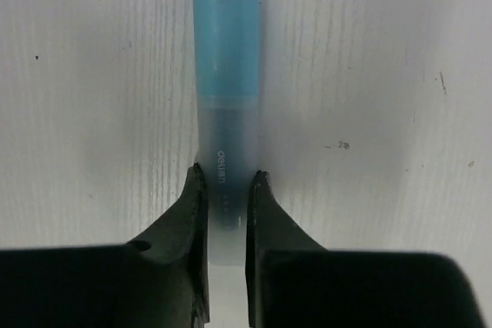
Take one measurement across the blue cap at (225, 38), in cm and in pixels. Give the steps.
True span ≈ 2.3 cm
Edges: (195, 38), (258, 38)
Span in the image = 258 - 195 = 63 px
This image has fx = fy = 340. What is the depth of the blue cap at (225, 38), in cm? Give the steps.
Depth = focal length × true span / span in the image = 340 × 2.3 / 63 = 12.4 cm
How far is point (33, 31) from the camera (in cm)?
13.8
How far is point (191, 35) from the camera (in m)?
0.138
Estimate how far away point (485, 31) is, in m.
0.137
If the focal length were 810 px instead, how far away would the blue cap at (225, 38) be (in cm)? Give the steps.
Depth = focal length × true span / span in the image = 810 × 2.3 / 63 = 29.6 cm
